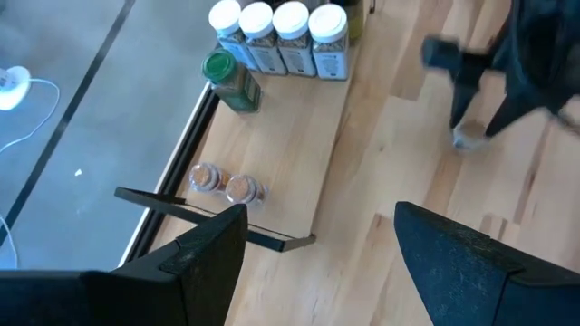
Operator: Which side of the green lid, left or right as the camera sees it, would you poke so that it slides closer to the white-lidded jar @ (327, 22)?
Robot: Left.
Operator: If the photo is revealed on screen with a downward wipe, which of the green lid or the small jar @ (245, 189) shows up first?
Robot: The green lid.
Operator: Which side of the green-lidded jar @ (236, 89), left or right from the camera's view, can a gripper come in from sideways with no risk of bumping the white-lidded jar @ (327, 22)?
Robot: Left.
